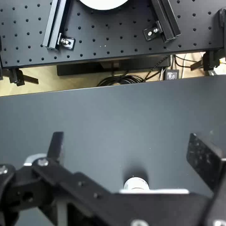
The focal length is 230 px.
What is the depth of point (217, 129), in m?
0.492
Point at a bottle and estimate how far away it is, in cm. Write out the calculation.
Position in the image: (136, 183)
Edge pixels: (124, 184), (148, 185)
Apparent span = √((148 − 124)² + (185 − 184)²) = 24 px
Physical span ≈ 5.1 cm
Distance = focal length × physical span ÷ apparent span = 230 × 5.1 ÷ 24 = 48.9 cm
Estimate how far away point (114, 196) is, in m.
0.086
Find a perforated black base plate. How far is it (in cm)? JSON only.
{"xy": [96, 40], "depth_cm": 50.8}
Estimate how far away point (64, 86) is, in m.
1.281
